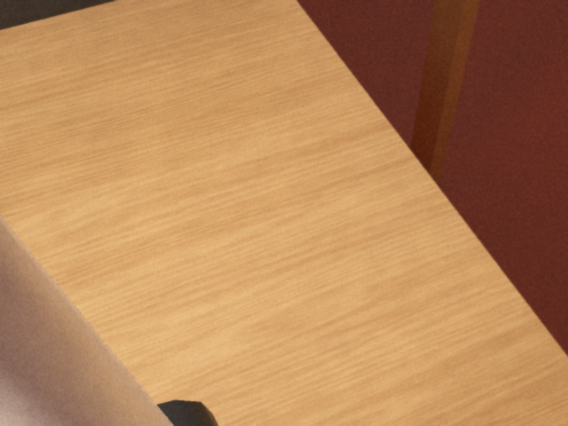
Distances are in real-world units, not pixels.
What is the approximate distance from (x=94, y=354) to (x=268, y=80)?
61.2 centimetres

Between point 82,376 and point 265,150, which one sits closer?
point 82,376

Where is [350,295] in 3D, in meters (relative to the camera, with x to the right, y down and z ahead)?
(0.057, 0.071, 0.634)

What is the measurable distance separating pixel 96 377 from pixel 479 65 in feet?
6.096

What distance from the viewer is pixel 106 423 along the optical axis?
238 millimetres

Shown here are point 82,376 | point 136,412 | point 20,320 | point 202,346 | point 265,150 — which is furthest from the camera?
point 265,150

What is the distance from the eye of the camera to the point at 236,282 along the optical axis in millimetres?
644

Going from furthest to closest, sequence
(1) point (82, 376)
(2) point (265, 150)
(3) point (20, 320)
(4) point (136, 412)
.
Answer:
1. (2) point (265, 150)
2. (4) point (136, 412)
3. (1) point (82, 376)
4. (3) point (20, 320)

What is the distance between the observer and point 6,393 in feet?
0.608

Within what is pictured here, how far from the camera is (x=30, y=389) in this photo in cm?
19.4

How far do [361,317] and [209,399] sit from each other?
0.144m

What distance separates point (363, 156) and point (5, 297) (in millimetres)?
583

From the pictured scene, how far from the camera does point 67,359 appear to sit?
210mm

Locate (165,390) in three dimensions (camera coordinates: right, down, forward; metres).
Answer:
(-0.094, 0.140, 0.581)

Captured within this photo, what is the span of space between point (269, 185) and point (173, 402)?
1.070ft

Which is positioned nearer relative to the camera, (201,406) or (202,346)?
(201,406)

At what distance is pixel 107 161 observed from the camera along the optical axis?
0.740 meters

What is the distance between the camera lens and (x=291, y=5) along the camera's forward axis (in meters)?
0.901

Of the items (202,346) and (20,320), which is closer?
(20,320)

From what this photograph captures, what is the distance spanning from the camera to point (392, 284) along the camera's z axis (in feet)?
2.101

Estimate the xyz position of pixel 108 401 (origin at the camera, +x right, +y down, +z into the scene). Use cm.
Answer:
(-5.7, 6.1, 23.8)

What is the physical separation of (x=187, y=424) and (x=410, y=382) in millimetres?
228

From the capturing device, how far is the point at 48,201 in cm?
70.8
